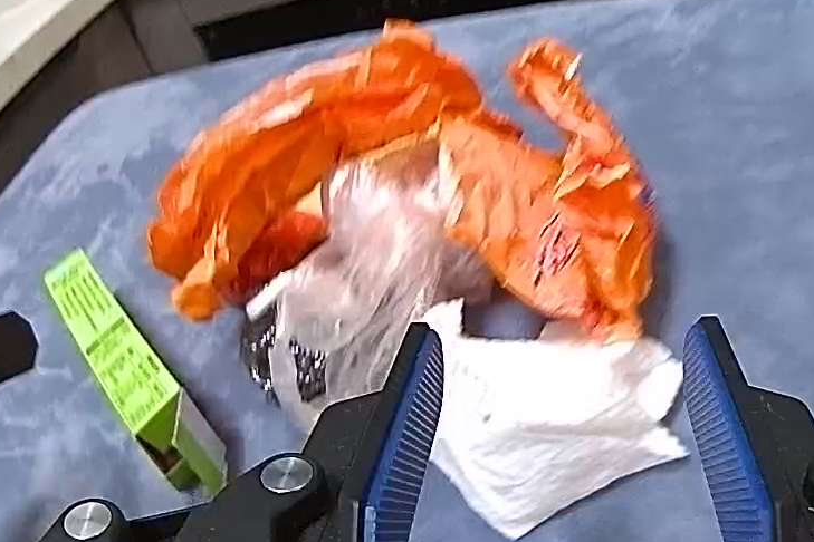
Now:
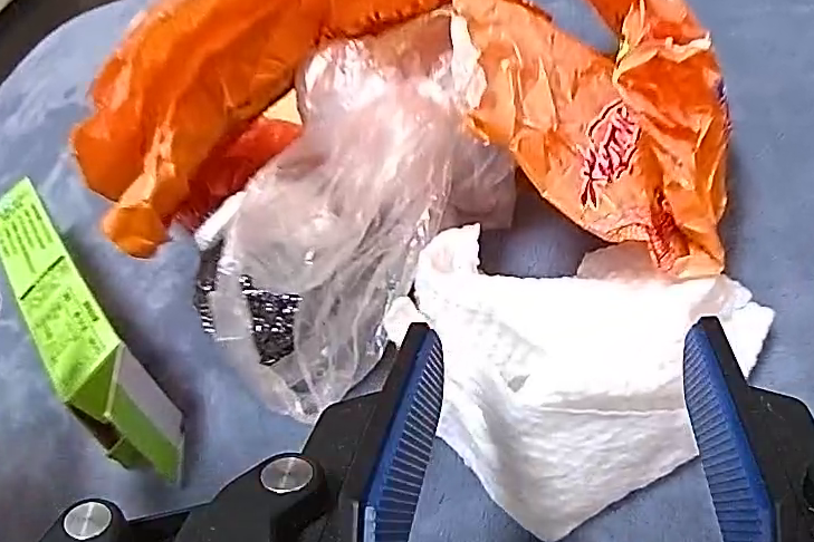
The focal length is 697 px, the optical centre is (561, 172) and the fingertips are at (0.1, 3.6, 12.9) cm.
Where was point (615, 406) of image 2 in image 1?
[554, 432]
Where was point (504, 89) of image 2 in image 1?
[476, 207]
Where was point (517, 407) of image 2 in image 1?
[486, 434]
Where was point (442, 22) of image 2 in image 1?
[433, 145]
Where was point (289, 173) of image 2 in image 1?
[322, 265]
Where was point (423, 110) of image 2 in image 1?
[419, 216]
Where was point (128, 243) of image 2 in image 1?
[192, 311]
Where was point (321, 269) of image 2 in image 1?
[344, 334]
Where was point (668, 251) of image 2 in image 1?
[599, 322]
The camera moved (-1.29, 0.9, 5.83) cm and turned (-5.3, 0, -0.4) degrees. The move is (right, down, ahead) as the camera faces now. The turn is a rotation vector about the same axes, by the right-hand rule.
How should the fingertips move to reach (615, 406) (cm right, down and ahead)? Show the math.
In image 1: (554, 432)
Lens distortion: small
Without the rotation = (554, 432) rotated by (5.3, 0, 0.4) degrees = (553, 361)
Parallax in x = 553 - 615 = -62 px
Pixels from centre = 553 - 561 = -8 px
Depth = (focal length · move right - pixels from centre · move ahead) / parallax = (697 · (-1.29) - (-8) · 5.83) / (-62) = (-899.13 - (-46.64)) / (-62) = -852.49 / (-62) = 13.7 cm
Right of the camera ≈ 1.1 cm
Down from the camera ≈ 4.8 cm
From the fingertips = (right, down, depth) - fingertips = (1.1, 4.8, 13.7) - (0.1, 3.6, 12.9) = (1.0, 1.2, 0.8) cm
Is that point where the fingertips would close? maybe
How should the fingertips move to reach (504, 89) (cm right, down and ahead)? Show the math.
In image 1: (476, 207)
Lens distortion: small
Without the rotation = (476, 207) rotated by (5.3, 0, 0.4) degrees = (476, 142)
Parallax in y = 142 - 89 = 53 px
Pixels from centre = 142 - 172 = -30 px
Depth = (focal length · move down - pixels from centre · move ahead) / parallax = (697 · 0.9 - (-30) · 5.83) / 53 = (627.3 - (-174.9)) / 53 = 802.2 / 53 = 15.1 cm
Right of the camera = (x - centre x) · depth / focal length = (504 - 561) · 15.1 / 697 = -1.2 cm
Down from the camera = (y - centre y) · depth / focal length = (89 - 172) · 15.1 / 697 = -1.8 cm
From the fingertips = (right, down, depth) - fingertips = (-1.2, -1.8, 15.1) - (0.1, 3.6, 12.9) = (-1.3, -5.4, 2.2) cm
Is that point where the fingertips would close? no
